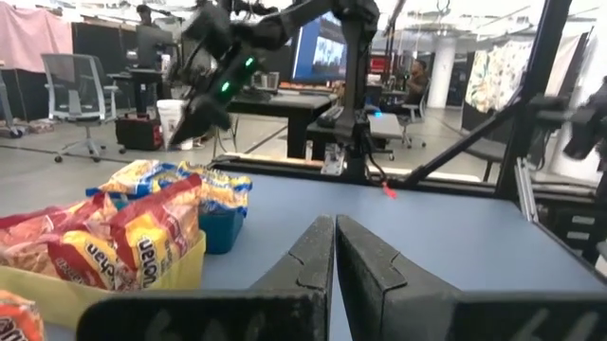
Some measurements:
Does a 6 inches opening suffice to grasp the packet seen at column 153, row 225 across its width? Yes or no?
Yes.
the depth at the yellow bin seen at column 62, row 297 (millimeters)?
288
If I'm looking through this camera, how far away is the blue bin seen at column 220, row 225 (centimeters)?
42.6
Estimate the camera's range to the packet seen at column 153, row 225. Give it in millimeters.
286
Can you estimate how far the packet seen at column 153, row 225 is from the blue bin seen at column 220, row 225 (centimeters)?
14.4
